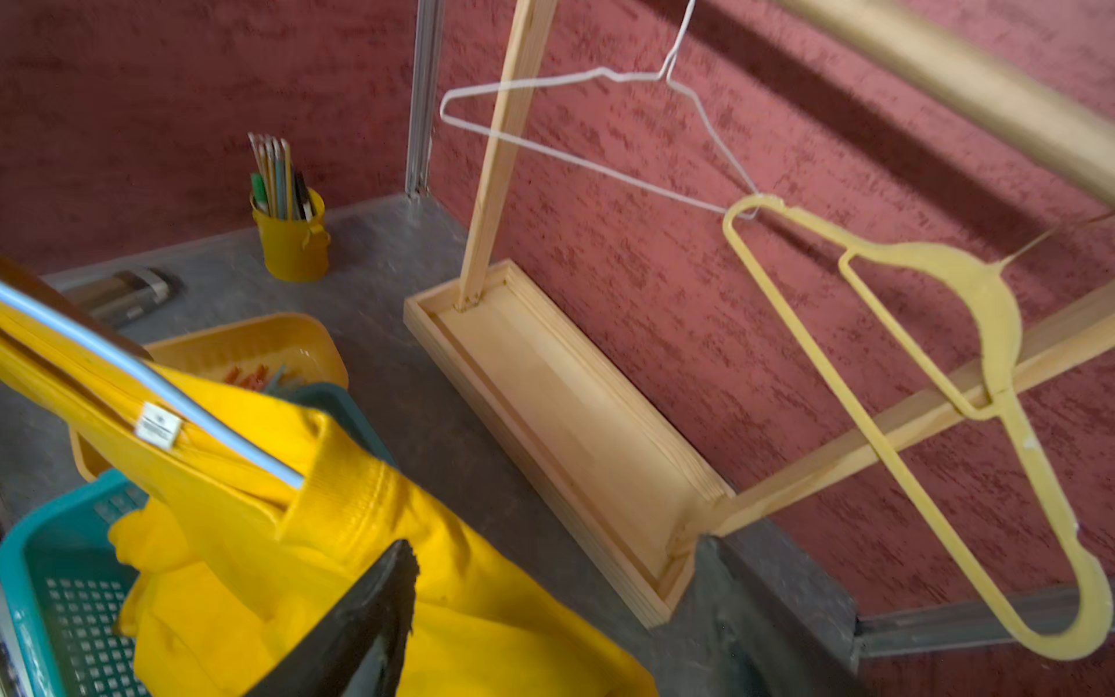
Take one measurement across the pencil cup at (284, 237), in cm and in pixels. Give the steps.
Physical size ≈ 9.8 cm
Opposite edges: (261, 242), (325, 230)
Size in pixels = √((325 - 261)² + (242 - 230)²) = 65 px
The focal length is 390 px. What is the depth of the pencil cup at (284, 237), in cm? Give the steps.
Distance = focal length · physical size / size in pixels = 390 · 9.8 / 65 = 58.8 cm
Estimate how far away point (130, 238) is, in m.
0.609
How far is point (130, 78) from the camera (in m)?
0.499
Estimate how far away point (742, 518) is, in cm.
46.7
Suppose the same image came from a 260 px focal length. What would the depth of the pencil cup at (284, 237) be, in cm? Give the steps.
Distance = focal length · physical size / size in pixels = 260 · 9.8 / 65 = 39.2 cm
